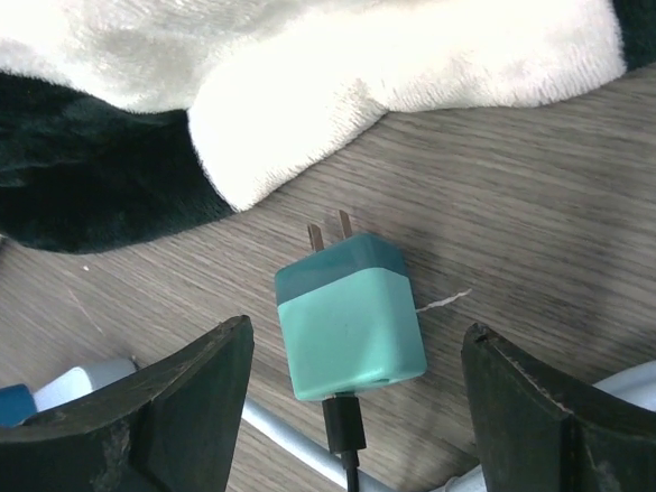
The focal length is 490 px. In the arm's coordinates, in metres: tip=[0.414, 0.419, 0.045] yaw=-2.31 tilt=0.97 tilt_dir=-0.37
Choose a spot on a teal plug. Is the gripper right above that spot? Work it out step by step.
Teal plug: at (342, 288)
Spot straight below the gripper: (355, 333)
Gap right in the picture ≈ -0.004 m
Gap up in the picture ≈ 0.014 m
Picture right, in the arm's axes = (cos(yaw), sin(yaw)) = (cos(-2.31), sin(-2.31)) = (-0.674, -0.739)
Picture up, in the arm's axes = (-sin(yaw), cos(yaw)) = (0.739, -0.674)
Move = gap right × picture right + gap up × picture up = -0.004 × (-0.674, -0.739) + 0.014 × (0.739, -0.674) = (0.013, -0.006) m
Target = tip + move = (0.414, 0.419) + (0.013, -0.006) = (0.427, 0.413) m
Distance to move = √(0.013² + (-0.006)²) = 0.014 m
Lined up (within 0.02 m)? 0.014 < 0.02, so yes
